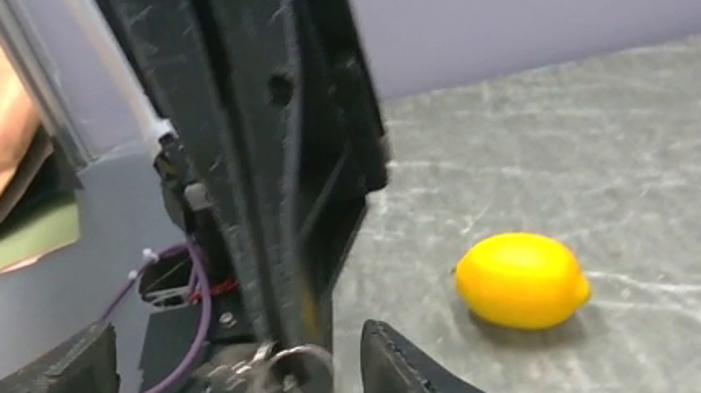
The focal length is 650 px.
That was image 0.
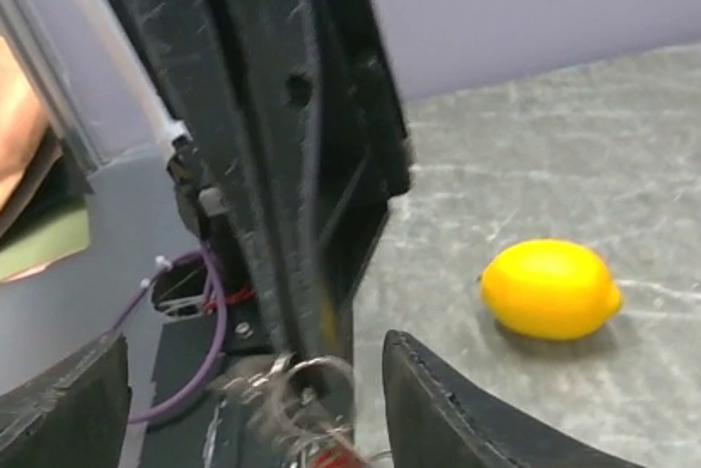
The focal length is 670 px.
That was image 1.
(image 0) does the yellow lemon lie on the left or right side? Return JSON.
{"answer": "right"}
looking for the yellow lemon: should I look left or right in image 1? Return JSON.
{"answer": "right"}
